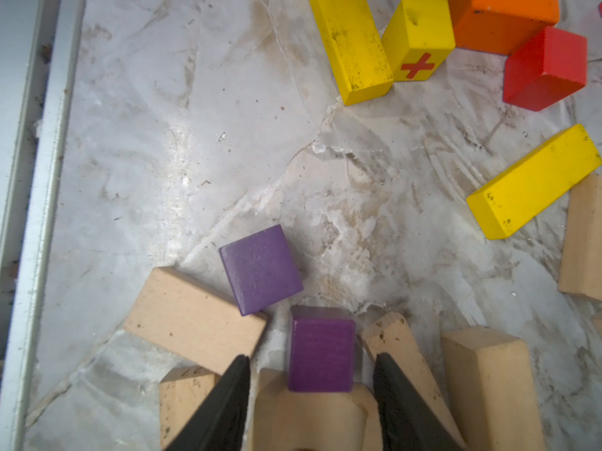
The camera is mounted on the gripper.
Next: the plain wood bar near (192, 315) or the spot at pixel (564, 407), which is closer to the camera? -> the plain wood bar near (192, 315)
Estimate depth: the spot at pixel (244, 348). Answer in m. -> 0.123 m
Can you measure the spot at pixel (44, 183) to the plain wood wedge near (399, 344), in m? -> 0.201 m
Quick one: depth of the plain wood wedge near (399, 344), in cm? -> 13.2 cm
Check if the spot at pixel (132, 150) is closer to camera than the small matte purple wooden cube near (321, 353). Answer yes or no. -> no
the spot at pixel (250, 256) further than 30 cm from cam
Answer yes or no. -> no
